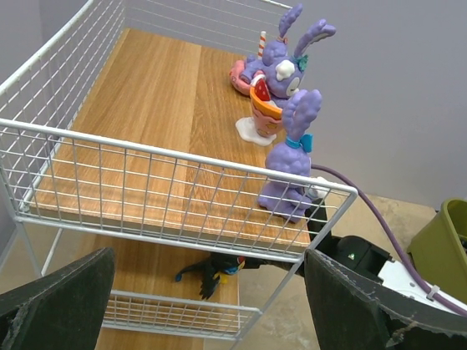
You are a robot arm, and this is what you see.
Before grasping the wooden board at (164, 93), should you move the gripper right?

no

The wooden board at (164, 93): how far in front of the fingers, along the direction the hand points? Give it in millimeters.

211

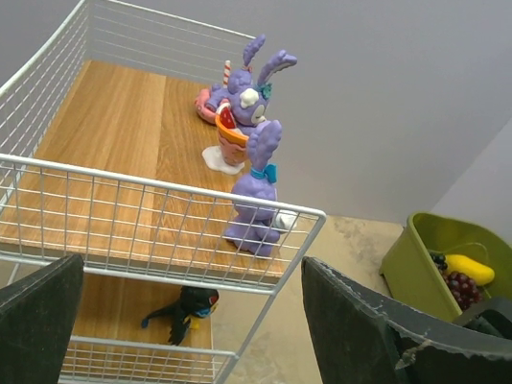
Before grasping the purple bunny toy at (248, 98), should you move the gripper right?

yes

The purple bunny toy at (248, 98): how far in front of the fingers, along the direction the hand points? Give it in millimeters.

166

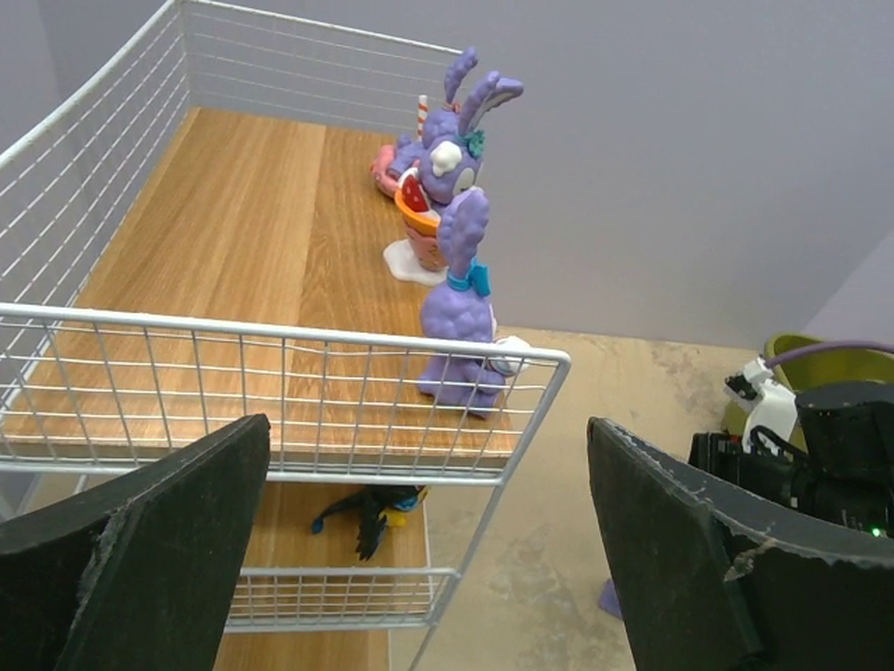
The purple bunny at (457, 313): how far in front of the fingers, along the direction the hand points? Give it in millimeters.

64

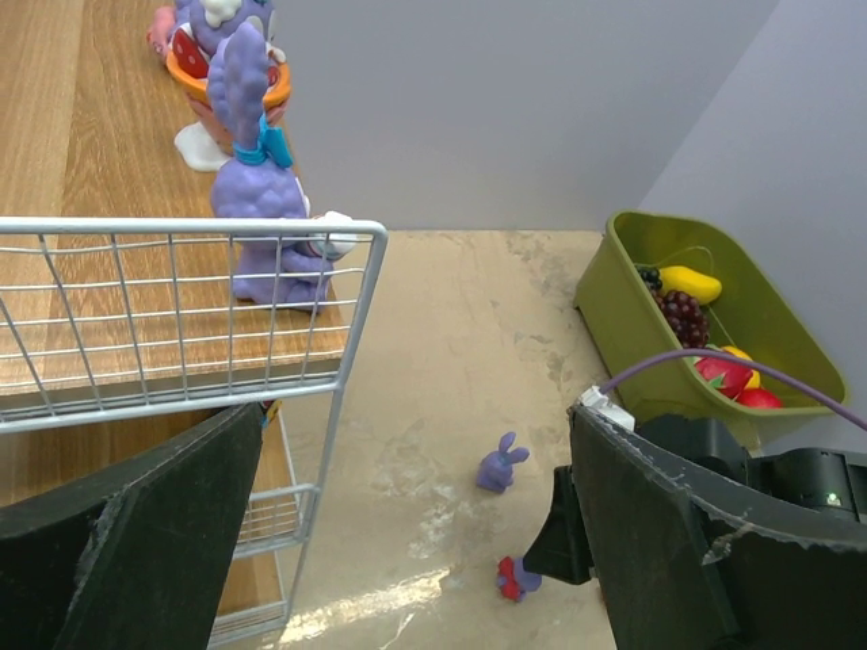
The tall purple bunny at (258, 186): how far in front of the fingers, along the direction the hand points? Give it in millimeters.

60

